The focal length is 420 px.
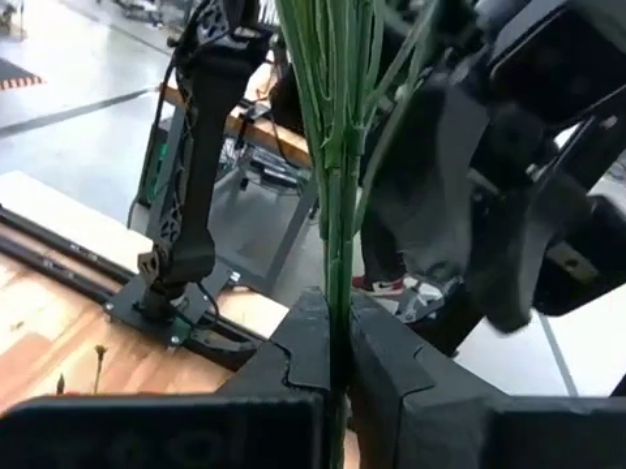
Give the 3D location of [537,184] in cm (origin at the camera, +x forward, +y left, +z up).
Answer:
(18.1, -9.5, 2.1)

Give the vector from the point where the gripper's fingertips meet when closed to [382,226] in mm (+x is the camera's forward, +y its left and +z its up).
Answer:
(63, -21, 23)

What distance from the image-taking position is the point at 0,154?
2120mm

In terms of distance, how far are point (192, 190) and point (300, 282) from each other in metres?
1.78

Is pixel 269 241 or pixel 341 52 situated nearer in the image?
pixel 341 52

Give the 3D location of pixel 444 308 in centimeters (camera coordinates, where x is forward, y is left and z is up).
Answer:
(49.9, -15.3, -8.6)

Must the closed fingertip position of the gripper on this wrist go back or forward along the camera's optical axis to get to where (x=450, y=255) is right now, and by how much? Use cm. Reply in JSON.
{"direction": "forward", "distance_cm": 2.9}

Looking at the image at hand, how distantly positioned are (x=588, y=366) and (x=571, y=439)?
134.54 inches

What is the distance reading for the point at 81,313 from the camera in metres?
0.60

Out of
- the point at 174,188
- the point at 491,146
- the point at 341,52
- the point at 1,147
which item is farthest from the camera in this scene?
the point at 1,147

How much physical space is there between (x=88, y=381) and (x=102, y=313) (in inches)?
4.66

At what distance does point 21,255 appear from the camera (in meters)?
0.62

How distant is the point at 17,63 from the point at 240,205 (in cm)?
207.0

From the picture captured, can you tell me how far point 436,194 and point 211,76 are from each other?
0.37 metres

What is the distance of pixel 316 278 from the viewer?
2348 mm

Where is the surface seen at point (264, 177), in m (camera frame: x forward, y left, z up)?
(2.745, 0.320, 0.368)

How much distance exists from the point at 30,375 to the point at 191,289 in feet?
0.80

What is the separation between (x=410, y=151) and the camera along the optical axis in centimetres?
17.1

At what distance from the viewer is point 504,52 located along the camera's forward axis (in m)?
0.18

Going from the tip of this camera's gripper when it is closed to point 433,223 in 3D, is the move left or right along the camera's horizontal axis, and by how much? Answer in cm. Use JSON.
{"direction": "right", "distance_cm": 3.5}

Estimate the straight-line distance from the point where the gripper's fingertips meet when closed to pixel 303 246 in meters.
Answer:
2.46

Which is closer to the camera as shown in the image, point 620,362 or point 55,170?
point 55,170

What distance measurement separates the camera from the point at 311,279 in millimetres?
2318

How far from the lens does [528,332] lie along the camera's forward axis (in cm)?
288.8

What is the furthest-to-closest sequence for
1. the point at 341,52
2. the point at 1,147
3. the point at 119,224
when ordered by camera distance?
the point at 1,147 → the point at 119,224 → the point at 341,52

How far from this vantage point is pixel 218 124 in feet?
1.60

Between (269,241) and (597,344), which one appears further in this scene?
(597,344)
